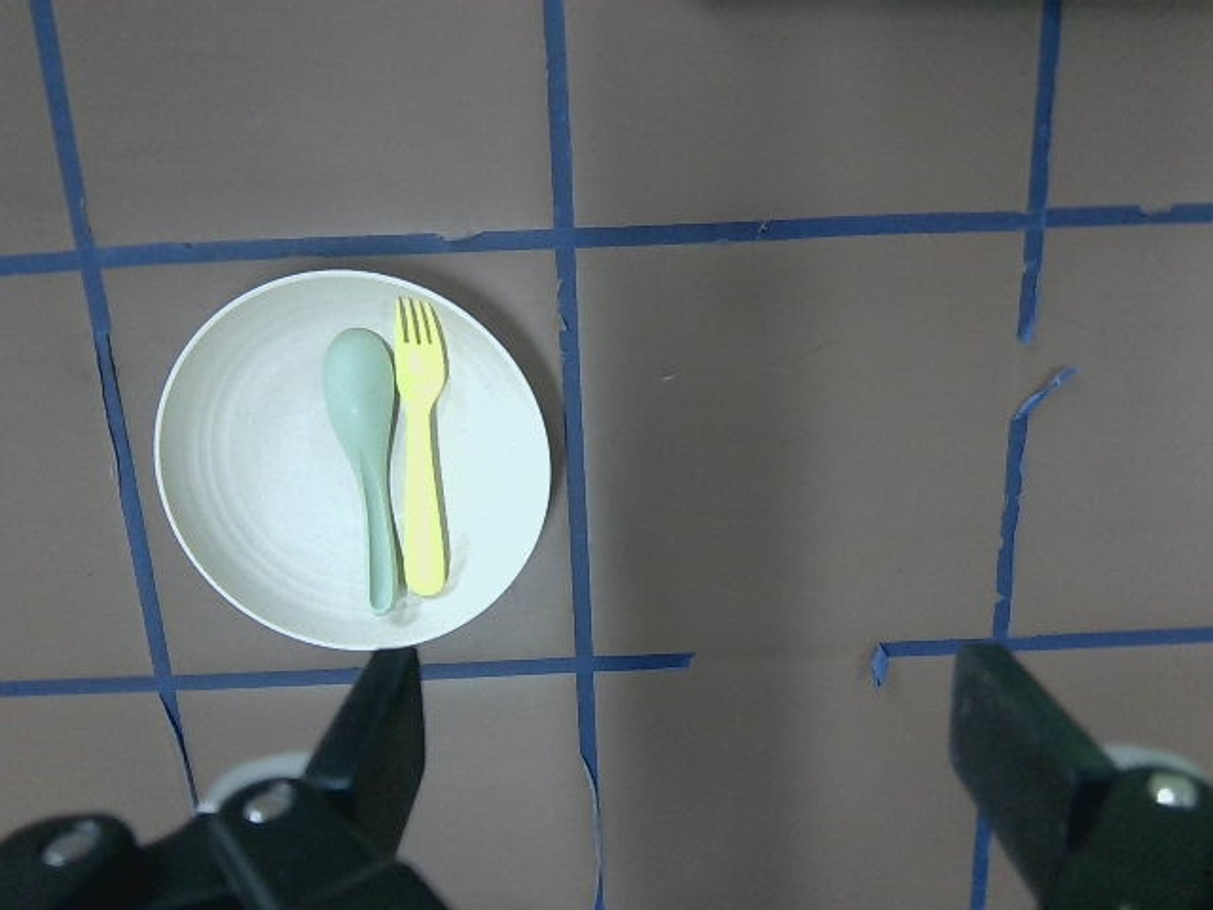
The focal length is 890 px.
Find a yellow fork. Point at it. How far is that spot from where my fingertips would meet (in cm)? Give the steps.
Where the fingertips would meet: at (685, 667), depth ≈ 15.9 cm
Yellow fork: at (423, 455), depth ≈ 45.9 cm
Ahead = object depth − fingertip depth = 45.9 − 15.9 = 30.0 cm
Right of the fingertips ≈ -11.4 cm
Down from the fingertips ≈ -3.6 cm
Total distance = √(ahead² + right² + down²) = √(30.0² + (-11.4)² + (-3.6)²) = 32.3 cm
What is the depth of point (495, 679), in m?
0.507
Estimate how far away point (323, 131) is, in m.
0.427
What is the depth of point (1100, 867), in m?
0.082
